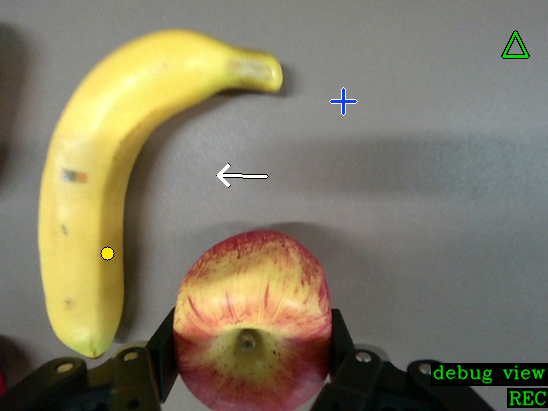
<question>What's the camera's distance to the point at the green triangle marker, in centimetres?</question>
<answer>around 16.5 cm</answer>
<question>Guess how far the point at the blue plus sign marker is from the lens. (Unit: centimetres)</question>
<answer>around 17.6 cm</answer>
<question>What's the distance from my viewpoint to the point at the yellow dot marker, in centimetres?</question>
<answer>around 17.3 cm</answer>
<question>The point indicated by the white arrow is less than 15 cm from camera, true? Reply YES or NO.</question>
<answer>NO</answer>
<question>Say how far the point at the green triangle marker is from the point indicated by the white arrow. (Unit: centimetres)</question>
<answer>around 16.6 cm</answer>
